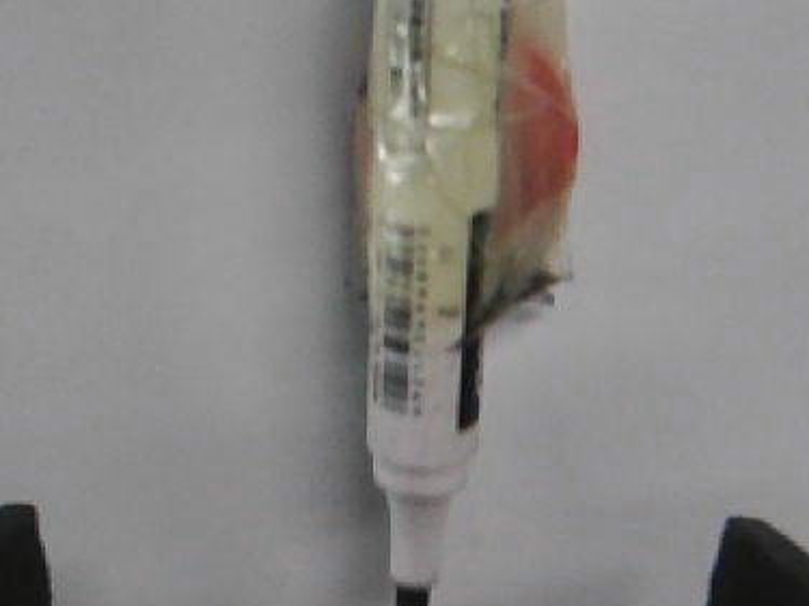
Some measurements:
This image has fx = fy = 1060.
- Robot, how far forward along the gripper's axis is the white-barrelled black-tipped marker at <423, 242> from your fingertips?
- about 25 mm
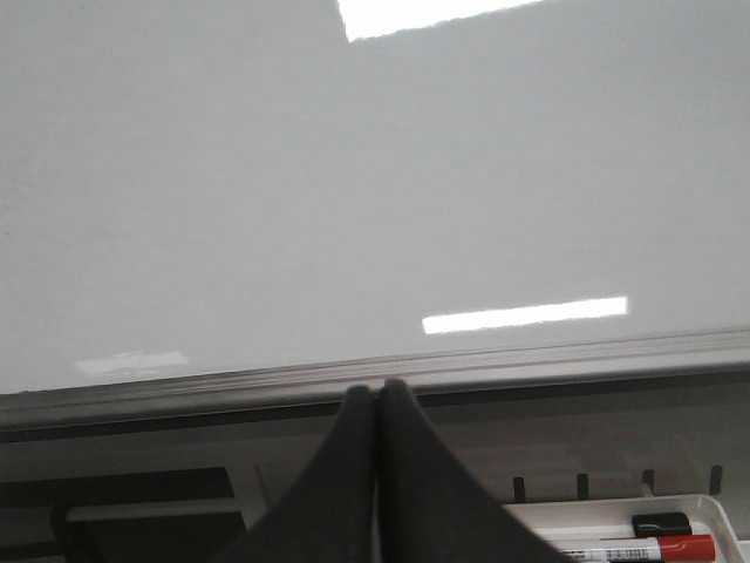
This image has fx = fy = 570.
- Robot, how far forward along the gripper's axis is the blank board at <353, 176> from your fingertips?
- about 220 mm
